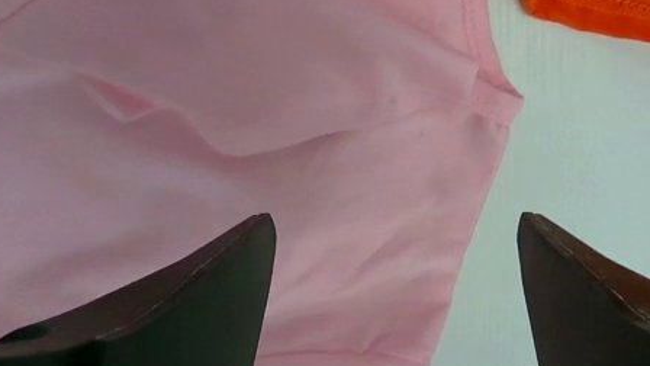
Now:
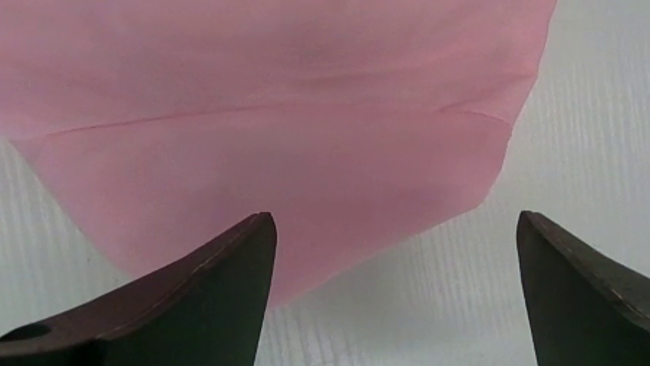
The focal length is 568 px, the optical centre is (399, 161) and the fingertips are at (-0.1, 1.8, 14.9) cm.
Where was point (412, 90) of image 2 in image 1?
[343, 324]
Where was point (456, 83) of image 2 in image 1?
[381, 315]
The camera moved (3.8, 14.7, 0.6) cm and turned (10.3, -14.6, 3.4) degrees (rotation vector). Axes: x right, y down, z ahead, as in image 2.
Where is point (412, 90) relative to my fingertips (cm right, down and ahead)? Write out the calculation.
Match in image 1: (343, 324)
Lens distortion: small
Corrected for the turn = (343, 324) rotated by (-10.3, 14.6, -3.4) degrees = (504, 444)
Parallax in y = 444 − 90 = 354 px
Pixels from centre = 444 − 161 = 283 px
Depth = (focal length × move down − pixels from centre × move ahead) ÷ parallax = (568 × 14.7 − 283 × 0.6) ÷ 354 = (8349.6 − 169.8) ÷ 354 = 8179.8 ÷ 354 = 23.1 cm
Right of the camera = (x − centre x) × depth ÷ focal length = (412 − 399) × 23.1 ÷ 568 = 0.5 cm
Down from the camera = (y − centre y) × depth ÷ focal length = (90 − 161) × 23.1 ÷ 568 = -2.9 cm
From the fingertips = (right, down, depth) − fingertips = (0.5, -2.9, 23.1) − (-0.1, 1.8, 14.9) = (0.6, -4.7, 8.2) cm
Between the fingers? no
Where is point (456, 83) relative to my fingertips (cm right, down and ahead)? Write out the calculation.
Match in image 1: (381, 315)
Lens distortion: small
Corrected for the turn = (381, 315) rotated by (-10.3, 14.6, -3.4) degrees = (546, 435)
Parallax in y = 435 − 83 = 352 px
Pixels from centre = 435 − 161 = 274 px
Depth = (focal length × move down − pixels from centre × move ahead) ÷ parallax = (568 × 14.7 − 274 × 0.6) ÷ 352 = (8349.6 − 164.4) ÷ 352 = 8185.2 ÷ 352 = 23.3 cm
Right of the camera = (x − centre x) × depth ÷ focal length = (456 − 399) × 23.3 ÷ 568 = 2.3 cm
Down from the camera = (y − centre y) × depth ÷ focal length = (83 − 161) × 23.3 ÷ 568 = -3.2 cm
From the fingertips = (right, down, depth) − fingertips = (2.3, -3.2, 23.3) − (-0.1, 1.8, 14.9) = (2.4, -5.0, 8.4) cm
Between the fingers? no
